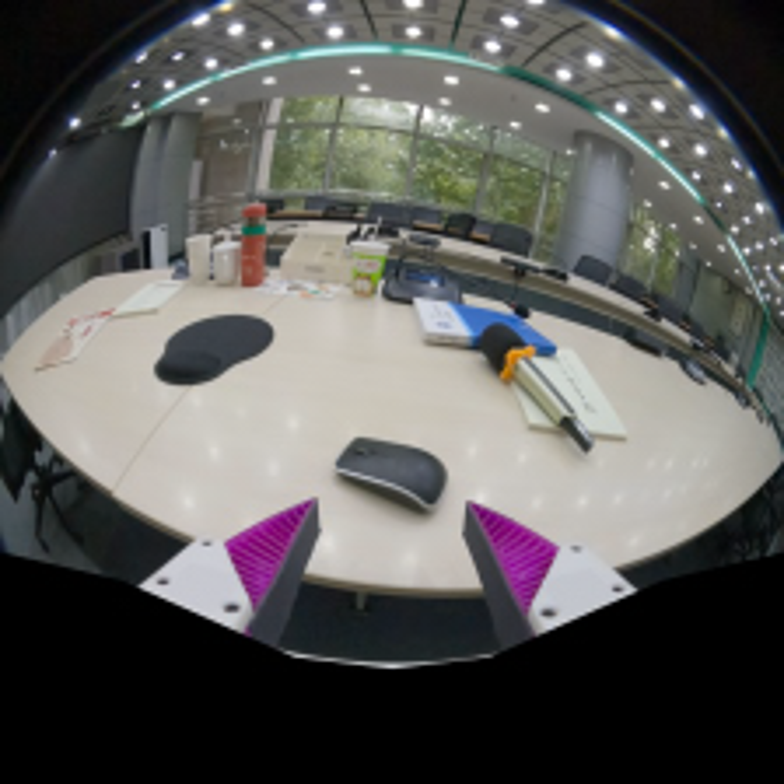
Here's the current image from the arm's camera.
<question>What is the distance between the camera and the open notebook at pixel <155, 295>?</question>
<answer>Approximately 605 mm.</answer>
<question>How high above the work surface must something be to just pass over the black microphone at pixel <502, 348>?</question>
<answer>Approximately 70 mm.</answer>
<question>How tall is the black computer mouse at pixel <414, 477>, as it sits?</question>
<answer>Approximately 27 mm.</answer>
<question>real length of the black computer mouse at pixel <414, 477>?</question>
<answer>Approximately 99 mm.</answer>
